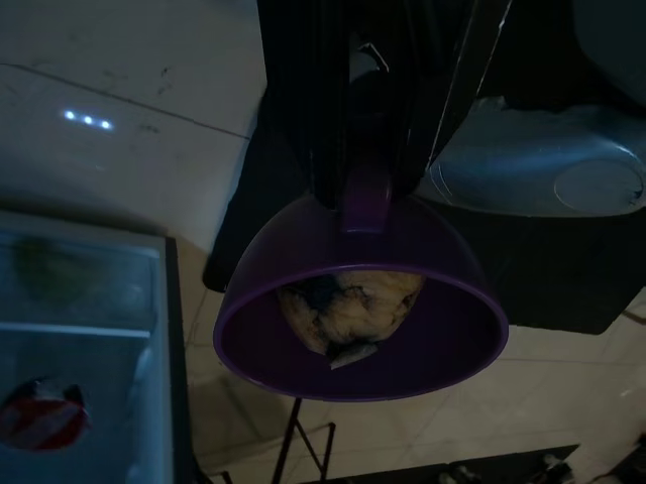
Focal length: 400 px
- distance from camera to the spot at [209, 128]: 75 centimeters
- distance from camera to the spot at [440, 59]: 6 centimeters
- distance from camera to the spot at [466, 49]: 6 centimeters
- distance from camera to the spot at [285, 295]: 14 centimeters
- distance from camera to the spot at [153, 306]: 65 centimeters
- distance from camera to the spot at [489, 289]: 10 centimeters
